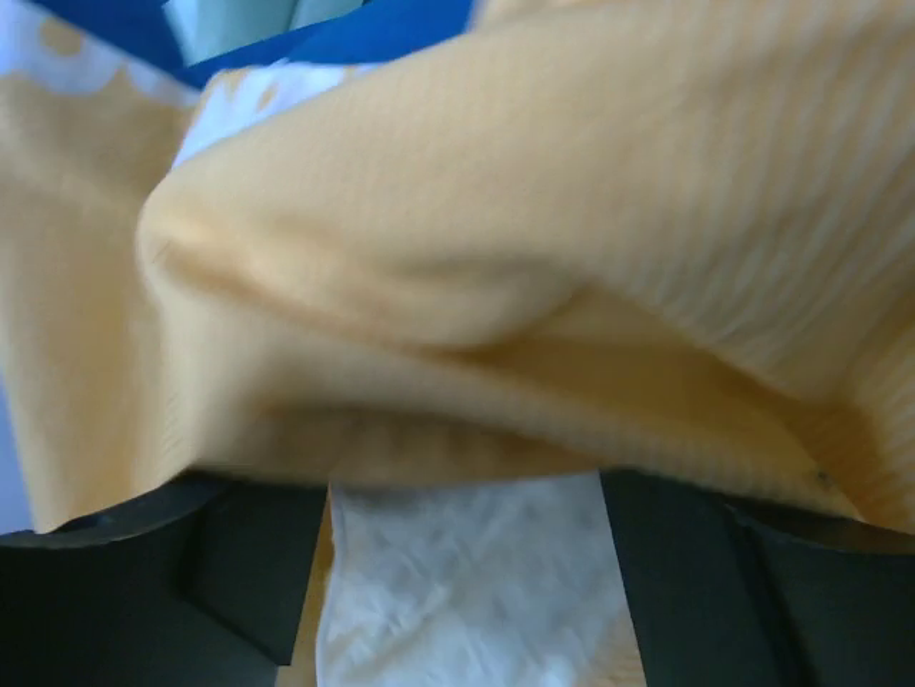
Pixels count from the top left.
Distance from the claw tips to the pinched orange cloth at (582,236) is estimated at 7.8 cm.
